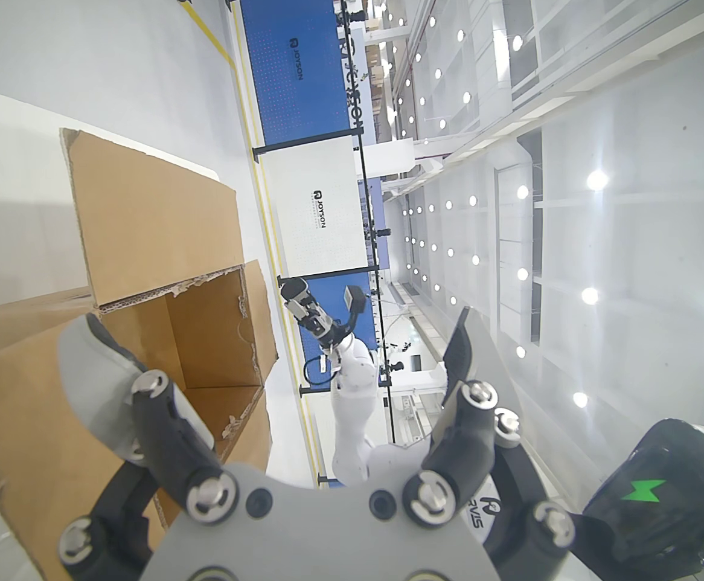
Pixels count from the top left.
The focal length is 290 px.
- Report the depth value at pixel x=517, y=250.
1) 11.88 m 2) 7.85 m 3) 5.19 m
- 3
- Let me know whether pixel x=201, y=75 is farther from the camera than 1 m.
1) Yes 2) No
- 1
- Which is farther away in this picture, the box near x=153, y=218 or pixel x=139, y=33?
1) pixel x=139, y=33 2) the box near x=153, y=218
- 1
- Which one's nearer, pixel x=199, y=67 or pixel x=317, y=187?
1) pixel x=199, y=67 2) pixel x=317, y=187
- 1
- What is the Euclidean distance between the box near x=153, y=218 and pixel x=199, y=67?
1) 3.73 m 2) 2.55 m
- 2
